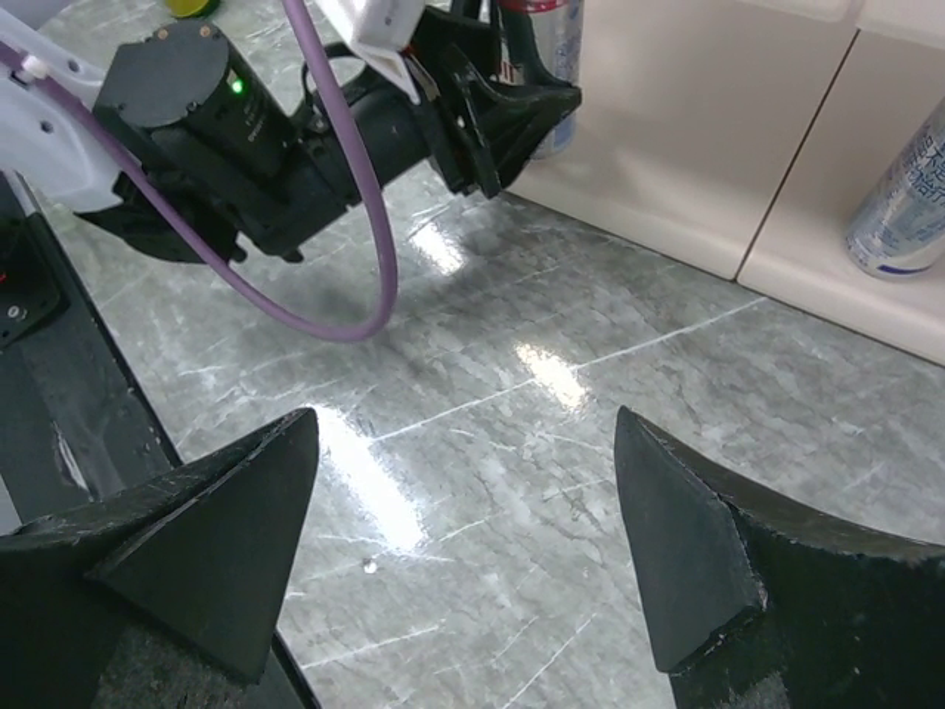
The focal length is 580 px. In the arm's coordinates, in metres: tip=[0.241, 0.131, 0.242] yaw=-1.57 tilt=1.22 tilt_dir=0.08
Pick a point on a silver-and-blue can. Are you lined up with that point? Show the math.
Silver-and-blue can: at (897, 228)
Spot straight below the gripper: (550, 500)
Gap right in the picture ≈ 0.193 m
Gap up in the picture ≈ 0.130 m
Picture right, in the arm's axes = (cos(yaw), sin(yaw)) = (cos(-1.57), sin(-1.57)) = (0.001, -1.000)
Picture up, in the arm's axes = (-sin(yaw), cos(yaw)) = (1.000, 0.001)
Move = gap right · picture right + gap up · picture up = 0.193 · (0.001, -1.000) + 0.130 · (1.000, 0.001) = (0.130, -0.193) m
Target = tip + move = (0.241, 0.131) + (0.130, -0.193) = (0.371, -0.062) m
Distance to move = √(0.130² + (-0.193)²) = 0.233 m
Lined up (within 0.02 m)? 0.233 ≥ 0.02, so no
